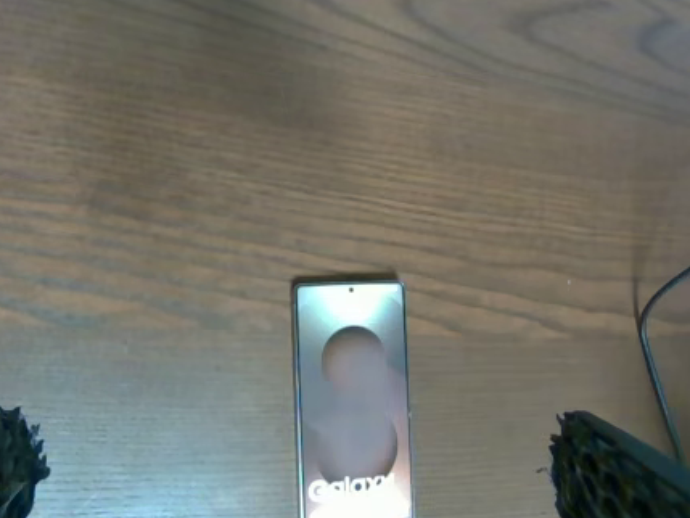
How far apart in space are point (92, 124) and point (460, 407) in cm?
30.6

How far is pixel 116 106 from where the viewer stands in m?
0.30

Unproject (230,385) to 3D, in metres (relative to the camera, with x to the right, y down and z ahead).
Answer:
(-0.070, 0.077, 0.313)

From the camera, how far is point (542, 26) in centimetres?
43.9

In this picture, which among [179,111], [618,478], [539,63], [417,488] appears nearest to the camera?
[618,478]

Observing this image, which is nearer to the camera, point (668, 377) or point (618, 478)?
point (618, 478)

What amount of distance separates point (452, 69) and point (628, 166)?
18.0cm

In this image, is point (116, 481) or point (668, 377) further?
point (668, 377)

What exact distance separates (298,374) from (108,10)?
25.0 cm

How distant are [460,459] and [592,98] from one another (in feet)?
1.01

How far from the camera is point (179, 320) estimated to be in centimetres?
30.3

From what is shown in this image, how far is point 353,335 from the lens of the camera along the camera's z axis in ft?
1.11

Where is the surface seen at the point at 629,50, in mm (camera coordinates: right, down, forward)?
(243, -179, 476)

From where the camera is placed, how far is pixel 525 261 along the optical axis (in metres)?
0.41

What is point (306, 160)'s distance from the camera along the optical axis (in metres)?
0.34

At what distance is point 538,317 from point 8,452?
1.273 feet

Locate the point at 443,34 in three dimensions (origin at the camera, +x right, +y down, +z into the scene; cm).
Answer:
(7.2, -16.7, 39.8)

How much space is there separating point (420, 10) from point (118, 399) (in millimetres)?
338

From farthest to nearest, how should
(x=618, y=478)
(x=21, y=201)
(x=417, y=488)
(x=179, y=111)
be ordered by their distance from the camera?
(x=417, y=488) > (x=179, y=111) > (x=21, y=201) > (x=618, y=478)

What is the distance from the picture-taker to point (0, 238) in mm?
267

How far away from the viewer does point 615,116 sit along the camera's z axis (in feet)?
1.52

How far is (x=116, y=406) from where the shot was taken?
28.5cm

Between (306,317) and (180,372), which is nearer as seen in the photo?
(180,372)
